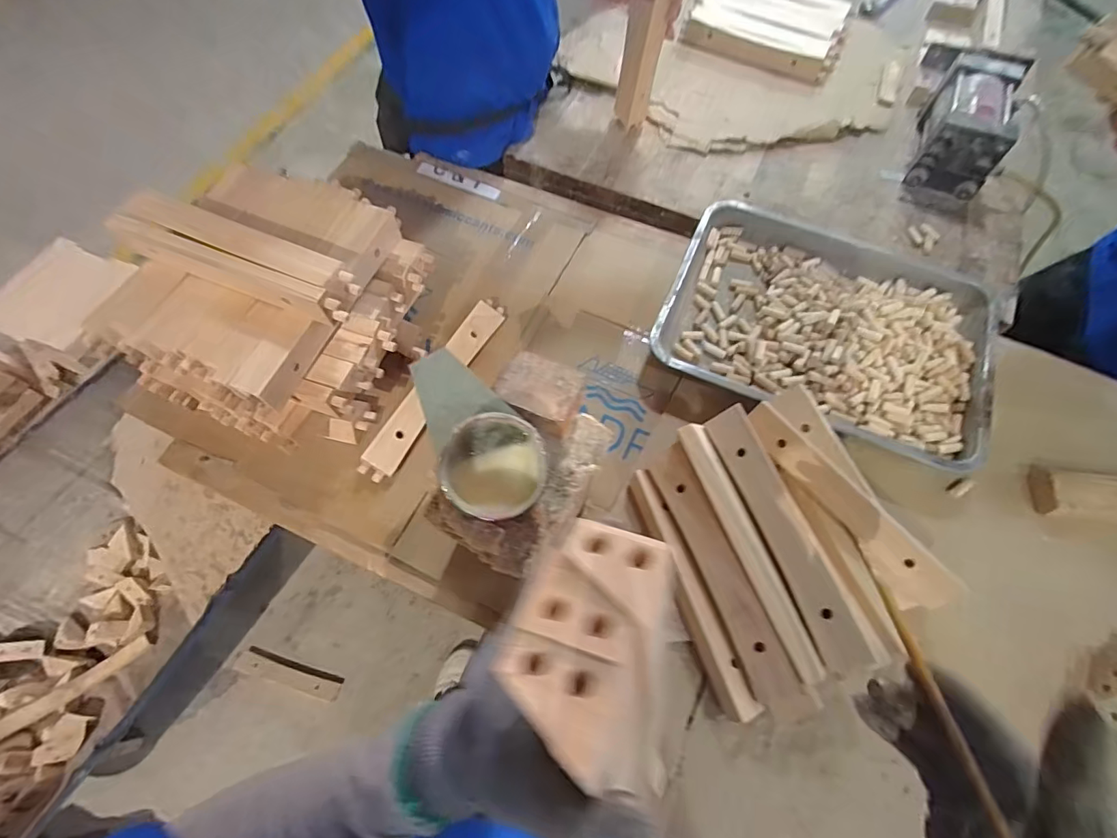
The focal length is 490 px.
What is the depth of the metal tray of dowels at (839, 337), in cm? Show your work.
Opposite edges: (661, 308), (992, 416)
Physical size ≈ 45.5 cm
Apparent size = √((992 - 661)² + (416 - 308)²) = 348 px
Distance from the camera = focal length × physical size / apparent size = 490 × 45.5 / 348 = 64.1 cm
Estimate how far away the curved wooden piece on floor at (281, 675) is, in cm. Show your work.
Opposite edges: (236, 656), (340, 692)
Physical size ≈ 26.4 cm
Apparent size = √((340 - 236)² + (692 - 656)²) = 110 px
Distance from the camera = focal length × physical size / apparent size = 490 × 26.4 / 110 = 117.6 cm
